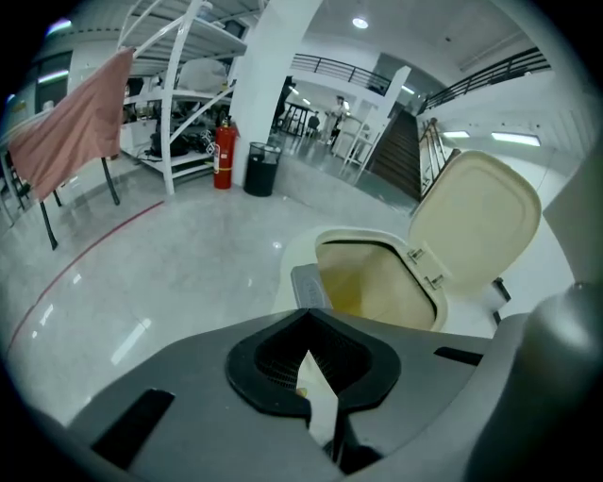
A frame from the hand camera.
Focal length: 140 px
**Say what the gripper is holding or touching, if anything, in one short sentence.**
I can't make out any object clearly held by the gripper, only a pale pointed piece at its front that may be part of it.

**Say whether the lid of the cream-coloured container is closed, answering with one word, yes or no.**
No

**Using depth, how far is the staircase located at column 401, row 149 from the red fire extinguisher located at column 223, row 155? No need to be exact.**
3.72 meters

**distance from camera to the staircase located at column 401, row 149? No need to be exact.**
2.58 meters from the camera.

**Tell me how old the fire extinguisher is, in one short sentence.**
I can't tell the fire extinguisher's age from this photo.

